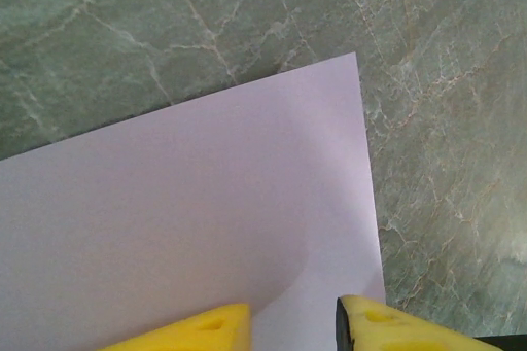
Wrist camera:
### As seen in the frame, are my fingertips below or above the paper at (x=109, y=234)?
Below

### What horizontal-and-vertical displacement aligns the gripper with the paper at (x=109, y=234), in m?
Left: 0.034m, then up: 0.029m

